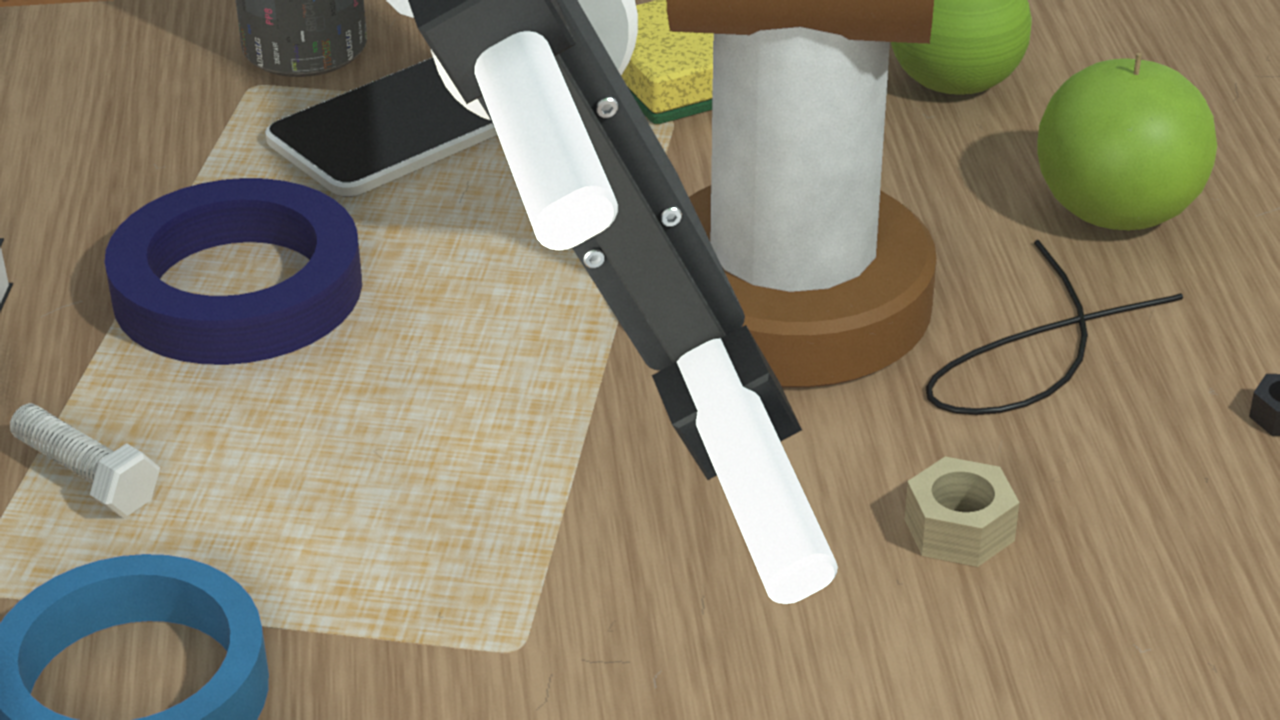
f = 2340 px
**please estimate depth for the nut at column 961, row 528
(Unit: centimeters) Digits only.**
90.3

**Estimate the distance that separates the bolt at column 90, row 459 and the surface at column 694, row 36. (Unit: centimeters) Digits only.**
40.9

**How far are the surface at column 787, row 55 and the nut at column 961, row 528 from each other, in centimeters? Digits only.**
20.0

